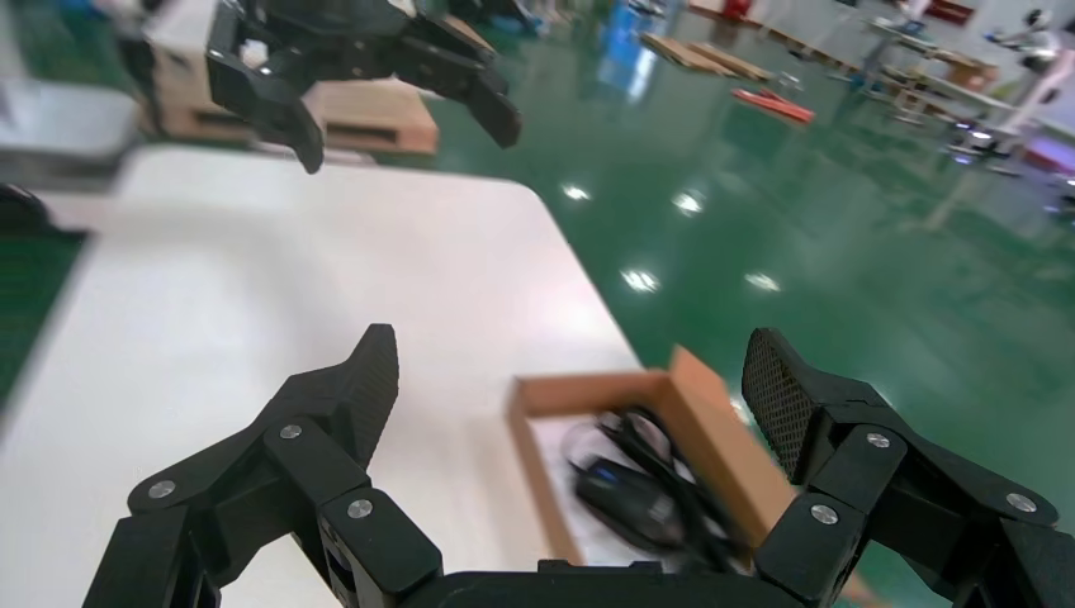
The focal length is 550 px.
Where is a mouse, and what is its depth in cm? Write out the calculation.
Location: (621, 494)
Edge pixels: (587, 464), (681, 547)
Size in the image = √((681 − 587)² + (547 − 464)²) = 125 px
Real size ≈ 10.7 cm
Depth = focal length × real size / size in the image = 550 × 10.7 / 125 = 47.1 cm
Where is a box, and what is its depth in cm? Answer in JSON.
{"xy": [685, 393], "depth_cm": 56.2}
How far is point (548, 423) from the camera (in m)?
0.557
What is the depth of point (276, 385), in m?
0.528
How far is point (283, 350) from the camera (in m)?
0.564
